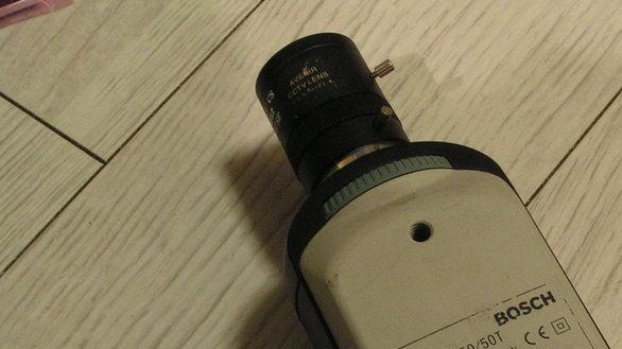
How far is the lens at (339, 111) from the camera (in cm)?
45.5
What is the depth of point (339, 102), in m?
0.438
